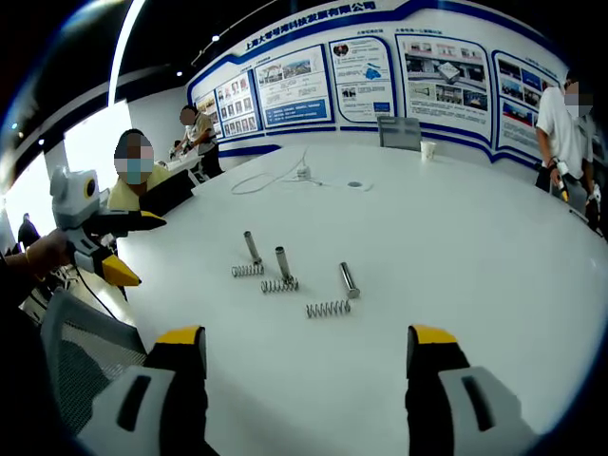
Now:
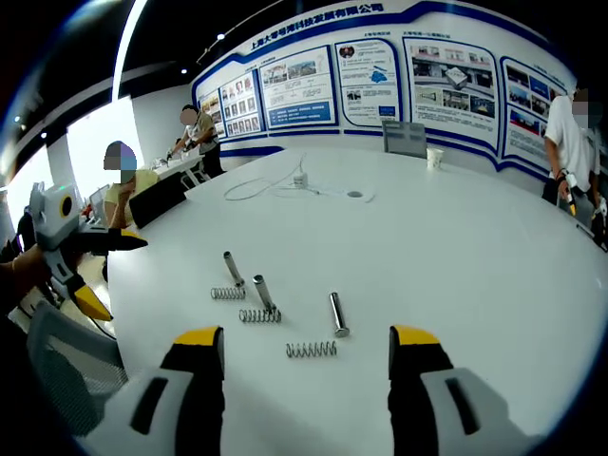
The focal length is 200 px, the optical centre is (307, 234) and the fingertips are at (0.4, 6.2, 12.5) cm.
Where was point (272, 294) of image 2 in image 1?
[288, 268]
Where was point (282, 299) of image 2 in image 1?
[298, 271]
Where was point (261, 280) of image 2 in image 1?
[282, 251]
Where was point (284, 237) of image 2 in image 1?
[294, 222]
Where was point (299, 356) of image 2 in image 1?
[318, 315]
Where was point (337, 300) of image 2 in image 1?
[347, 268]
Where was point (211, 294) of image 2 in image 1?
[231, 272]
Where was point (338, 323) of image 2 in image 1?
[349, 286]
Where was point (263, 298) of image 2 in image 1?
[283, 269]
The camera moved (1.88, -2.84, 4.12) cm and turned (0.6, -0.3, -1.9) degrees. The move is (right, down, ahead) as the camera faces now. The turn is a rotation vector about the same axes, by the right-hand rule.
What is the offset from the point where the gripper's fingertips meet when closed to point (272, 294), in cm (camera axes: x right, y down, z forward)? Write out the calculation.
Same point in image 1: (288, 268)
Lens distortion: too large to triangulate
Depth: about 26.0 cm
Right of the camera: about -4.8 cm
Down from the camera: about 8.2 cm
Offset = (right, down, depth) - fingertips = (-4.8, 8.2, 26.0) - (0.4, 6.2, 12.5) = (-5.2, 2.0, 13.5) cm
Would closing now pinch that exact spot? no
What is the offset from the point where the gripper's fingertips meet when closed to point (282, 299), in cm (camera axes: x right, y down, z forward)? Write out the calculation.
Same point in image 1: (298, 271)
Lens distortion: too large to triangulate
Depth: about 25.2 cm
Right of the camera: about -3.3 cm
Down from the camera: about 8.5 cm
Offset = (right, down, depth) - fingertips = (-3.3, 8.5, 25.2) - (0.4, 6.2, 12.5) = (-3.7, 2.3, 12.7) cm
Would closing now pinch that exact spot? no
